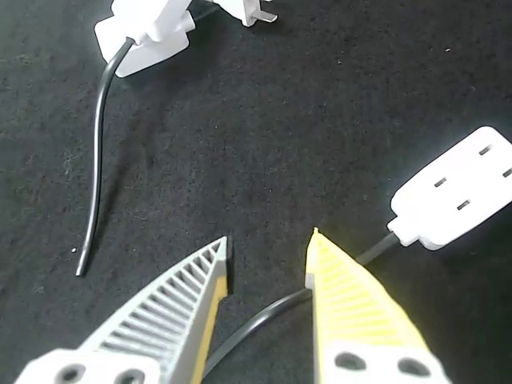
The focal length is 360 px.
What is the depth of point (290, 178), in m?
0.16
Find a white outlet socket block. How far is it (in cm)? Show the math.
Location: (460, 187)
Opposite edges: (433, 162), (478, 225)
Size in pixels = sqrt((478 - 433)**2 + (225 - 162)**2) = 77 px
True size ~ 2.7 cm
Depth = focal length * true size / size in pixels = 360 * 2.7 / 77 = 12.6 cm
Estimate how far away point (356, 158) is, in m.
0.16
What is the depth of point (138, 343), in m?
0.09
